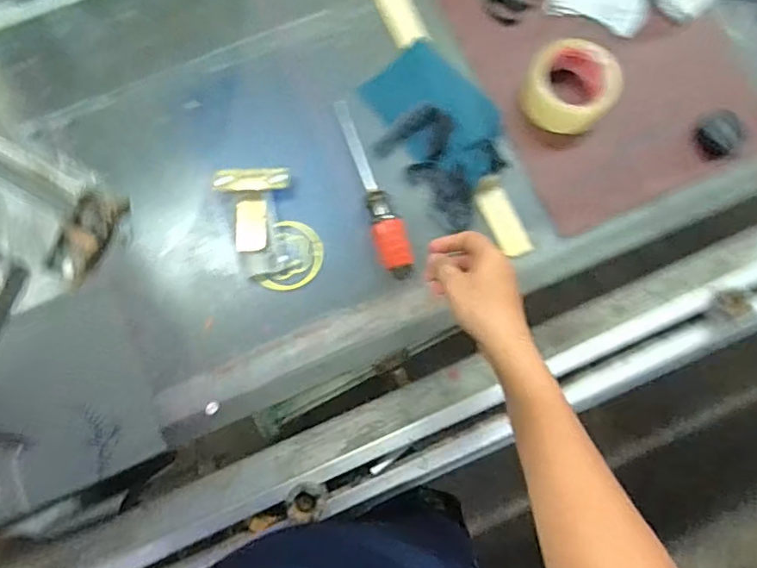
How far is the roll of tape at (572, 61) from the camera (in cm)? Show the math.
Edge pixels: (521, 87), (624, 87)
Physical size across the view ≈ 12.2 cm
Size in pixels = 624 - 521 = 103 px
Focal length ≈ 550 px
Distance from the camera = focal length · physical size / size in pixels = 550 · 12.2 / 103 = 65.1 cm
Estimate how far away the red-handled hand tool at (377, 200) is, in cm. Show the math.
Edge pixels: (344, 101), (403, 278)
Physical size across the view ≈ 21.5 cm
Size in pixels = √((403 - 344)² + (278 - 101)²) = 187 px
Distance from the camera = focal length · physical size / size in pixels = 550 · 21.5 / 187 = 63.2 cm
